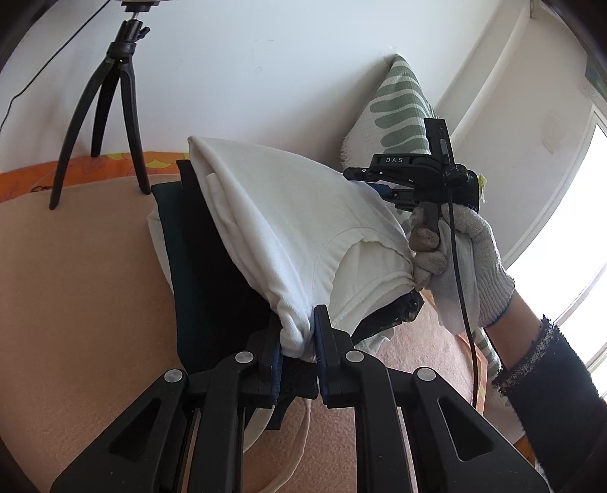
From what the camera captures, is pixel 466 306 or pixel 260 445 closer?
pixel 260 445

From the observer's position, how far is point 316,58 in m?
0.341

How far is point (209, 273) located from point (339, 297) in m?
0.083

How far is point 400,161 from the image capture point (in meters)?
0.214

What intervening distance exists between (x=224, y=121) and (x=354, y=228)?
322 millimetres

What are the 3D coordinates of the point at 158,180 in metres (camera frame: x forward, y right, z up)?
(0.251, -0.181, 0.092)

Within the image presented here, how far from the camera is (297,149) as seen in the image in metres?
0.524

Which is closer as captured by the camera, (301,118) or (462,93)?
(301,118)

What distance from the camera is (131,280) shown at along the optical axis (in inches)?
6.00

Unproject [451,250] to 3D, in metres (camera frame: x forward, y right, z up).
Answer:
(0.198, 0.153, 0.001)

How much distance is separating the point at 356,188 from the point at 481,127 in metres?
1.325

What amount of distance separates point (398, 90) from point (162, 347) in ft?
2.178

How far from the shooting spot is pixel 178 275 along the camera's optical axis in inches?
5.30

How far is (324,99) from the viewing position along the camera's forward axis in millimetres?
443

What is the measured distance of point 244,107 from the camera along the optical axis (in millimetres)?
354

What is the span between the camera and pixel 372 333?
18.6 cm

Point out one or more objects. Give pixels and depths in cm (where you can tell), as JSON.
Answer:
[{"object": "blanket", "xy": [76, 303]}, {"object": "dark folded garment", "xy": [213, 273], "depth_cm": 13.7}]

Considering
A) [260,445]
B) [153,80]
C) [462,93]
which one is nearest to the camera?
[260,445]
